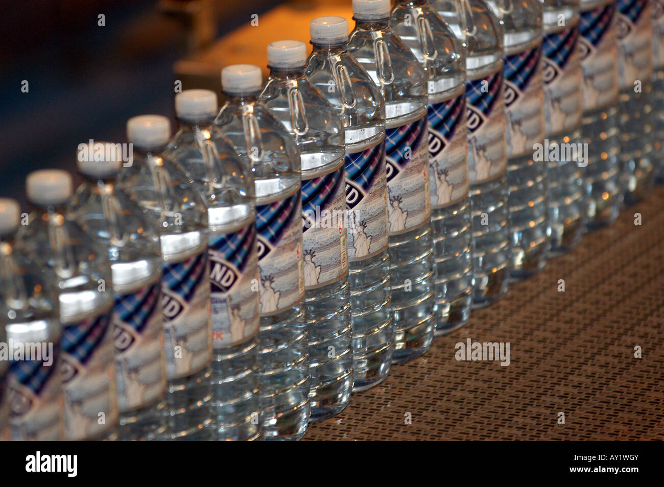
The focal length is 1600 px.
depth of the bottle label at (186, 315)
1.17 meters

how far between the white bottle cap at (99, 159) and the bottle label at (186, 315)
0.13 meters

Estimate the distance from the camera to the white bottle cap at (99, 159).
1.12 meters

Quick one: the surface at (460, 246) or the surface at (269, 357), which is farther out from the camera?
the surface at (460, 246)

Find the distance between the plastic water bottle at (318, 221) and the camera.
1.28 meters

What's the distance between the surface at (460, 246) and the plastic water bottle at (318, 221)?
0.27 meters

